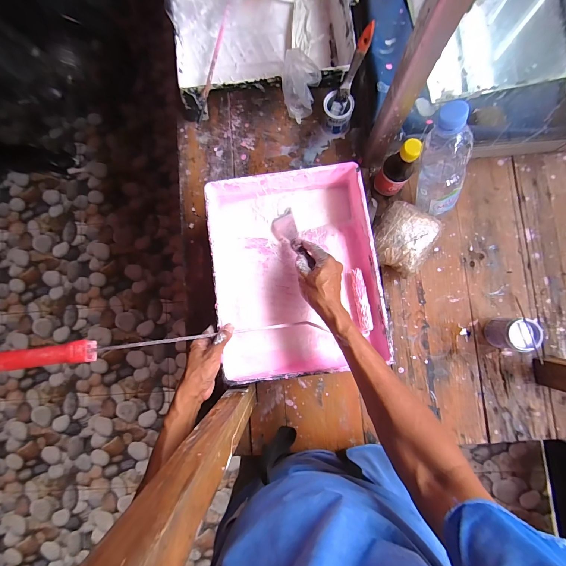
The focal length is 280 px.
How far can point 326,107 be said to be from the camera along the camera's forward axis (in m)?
0.54

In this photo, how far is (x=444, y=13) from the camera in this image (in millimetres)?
277

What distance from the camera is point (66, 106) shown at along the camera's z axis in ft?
3.90

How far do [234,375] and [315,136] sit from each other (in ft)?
1.63

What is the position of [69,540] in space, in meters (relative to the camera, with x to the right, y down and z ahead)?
(-0.134, 0.162, 0.177)

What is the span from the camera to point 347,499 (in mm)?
300

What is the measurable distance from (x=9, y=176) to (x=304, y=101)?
5.669 ft

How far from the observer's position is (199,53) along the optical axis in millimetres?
577

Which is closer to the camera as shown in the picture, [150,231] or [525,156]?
[525,156]

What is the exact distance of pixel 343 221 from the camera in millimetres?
546

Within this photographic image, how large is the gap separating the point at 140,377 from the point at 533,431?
1.37 metres

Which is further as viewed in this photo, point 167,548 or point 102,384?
point 102,384

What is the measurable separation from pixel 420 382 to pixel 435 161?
0.39m

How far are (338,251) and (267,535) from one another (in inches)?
16.17

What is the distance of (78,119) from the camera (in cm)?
139.3

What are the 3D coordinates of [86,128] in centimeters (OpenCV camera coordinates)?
(-98.7, -77.7, 141.5)

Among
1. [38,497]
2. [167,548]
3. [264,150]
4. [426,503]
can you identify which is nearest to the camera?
[167,548]

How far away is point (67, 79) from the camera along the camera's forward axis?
3.729ft

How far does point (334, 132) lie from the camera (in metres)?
0.58

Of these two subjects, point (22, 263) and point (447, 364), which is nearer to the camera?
point (447, 364)

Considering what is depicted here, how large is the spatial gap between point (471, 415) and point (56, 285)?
5.558 ft

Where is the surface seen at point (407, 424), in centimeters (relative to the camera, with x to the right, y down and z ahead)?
(13.9, 15.8, 31.5)

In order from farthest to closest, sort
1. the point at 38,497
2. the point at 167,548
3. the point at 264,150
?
the point at 38,497
the point at 264,150
the point at 167,548
